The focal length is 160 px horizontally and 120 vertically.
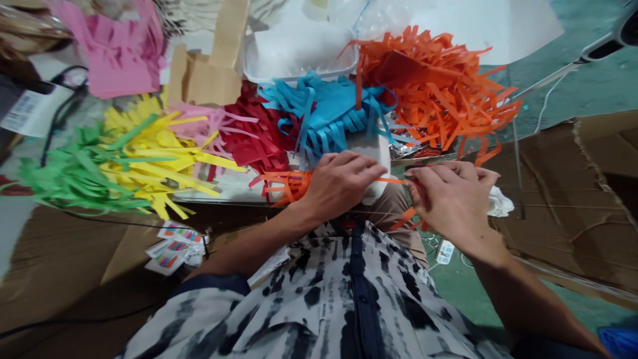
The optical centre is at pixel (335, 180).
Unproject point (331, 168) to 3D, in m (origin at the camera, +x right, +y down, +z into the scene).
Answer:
(-0.005, -0.021, 0.214)

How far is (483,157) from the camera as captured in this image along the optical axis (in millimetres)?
270

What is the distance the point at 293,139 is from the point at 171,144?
0.23 meters

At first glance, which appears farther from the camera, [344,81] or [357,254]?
[357,254]

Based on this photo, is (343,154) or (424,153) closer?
(343,154)

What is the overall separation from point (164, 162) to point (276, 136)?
0.734ft

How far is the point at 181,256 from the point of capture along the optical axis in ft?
2.63

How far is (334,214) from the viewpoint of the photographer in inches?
8.55

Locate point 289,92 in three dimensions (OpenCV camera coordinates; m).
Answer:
(-0.075, -0.191, 0.256)

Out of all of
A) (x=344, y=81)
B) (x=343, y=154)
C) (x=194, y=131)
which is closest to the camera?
(x=343, y=154)

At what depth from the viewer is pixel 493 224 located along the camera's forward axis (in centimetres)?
52.4

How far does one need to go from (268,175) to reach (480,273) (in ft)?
1.23

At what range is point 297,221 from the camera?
0.21 meters

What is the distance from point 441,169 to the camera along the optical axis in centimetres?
21.9

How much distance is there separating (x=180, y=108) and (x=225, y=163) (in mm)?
166

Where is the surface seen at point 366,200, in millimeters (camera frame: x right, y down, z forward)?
(80, 68, 396)

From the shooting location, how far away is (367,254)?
1.285 feet

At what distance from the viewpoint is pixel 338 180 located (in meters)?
0.20

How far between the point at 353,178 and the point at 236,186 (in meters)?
0.23

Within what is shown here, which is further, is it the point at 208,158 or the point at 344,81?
the point at 208,158

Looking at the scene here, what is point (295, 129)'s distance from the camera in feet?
0.85

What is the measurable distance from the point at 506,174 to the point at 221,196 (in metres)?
0.97

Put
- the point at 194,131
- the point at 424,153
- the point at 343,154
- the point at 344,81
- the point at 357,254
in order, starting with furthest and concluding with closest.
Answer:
the point at 424,153 → the point at 357,254 → the point at 194,131 → the point at 344,81 → the point at 343,154
